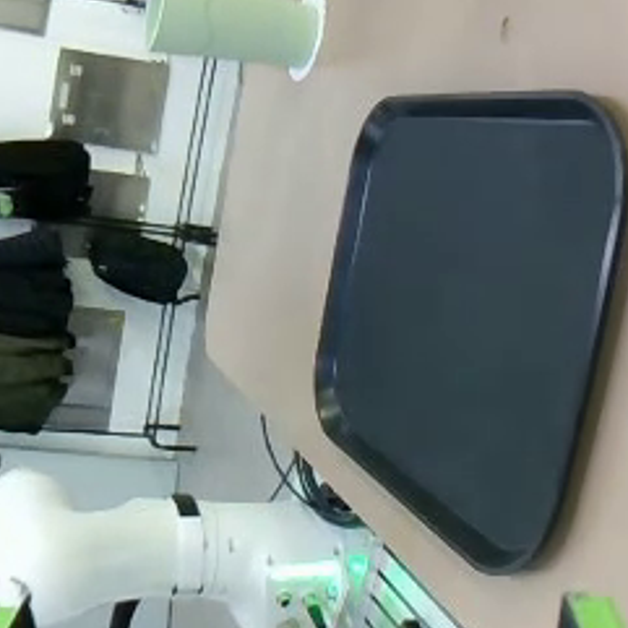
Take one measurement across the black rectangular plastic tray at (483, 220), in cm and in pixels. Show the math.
Real size ≈ 26.4 cm
Opposite edges: (427, 524), (506, 96)
Apparent size = sqrt((506 - 427)^2 + (524 - 96)^2) = 435 px
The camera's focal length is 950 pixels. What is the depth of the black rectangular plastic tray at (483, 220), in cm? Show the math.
Depth = focal length * real size / apparent size = 950 * 26.4 / 435 = 57.7 cm
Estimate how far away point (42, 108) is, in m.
4.11
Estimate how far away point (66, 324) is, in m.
4.12
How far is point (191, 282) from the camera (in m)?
4.44
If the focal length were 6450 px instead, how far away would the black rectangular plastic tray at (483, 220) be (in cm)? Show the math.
Depth = focal length * real size / apparent size = 6450 * 26.4 / 435 = 391.4 cm
